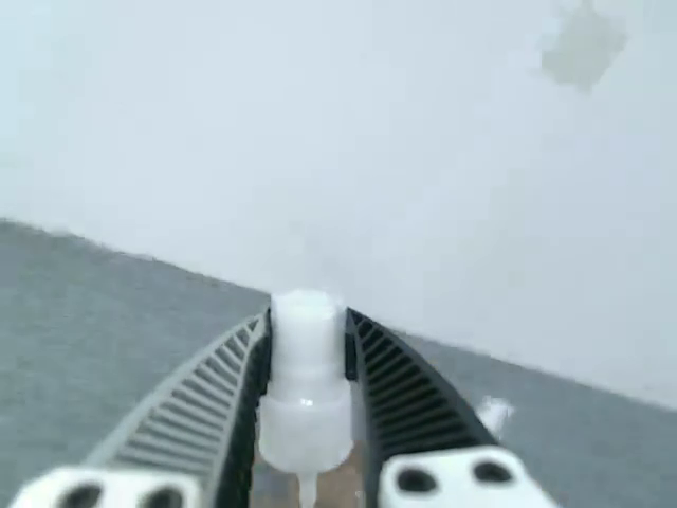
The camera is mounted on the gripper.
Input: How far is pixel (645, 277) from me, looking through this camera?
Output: Approx. 616 millimetres.
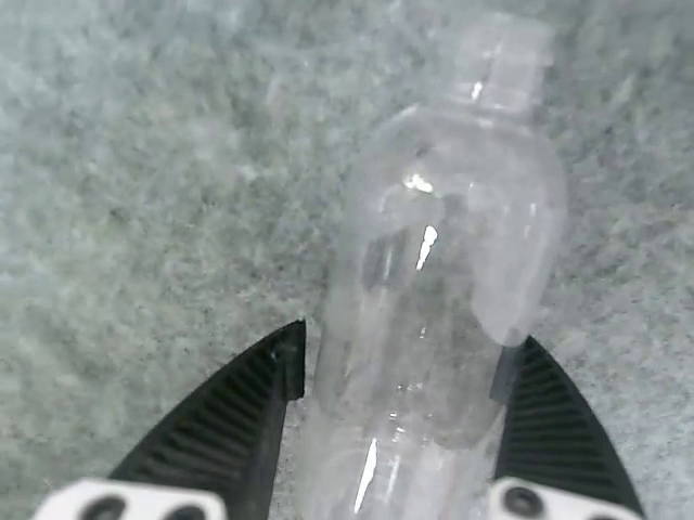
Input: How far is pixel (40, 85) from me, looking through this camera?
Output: Approx. 105 millimetres.
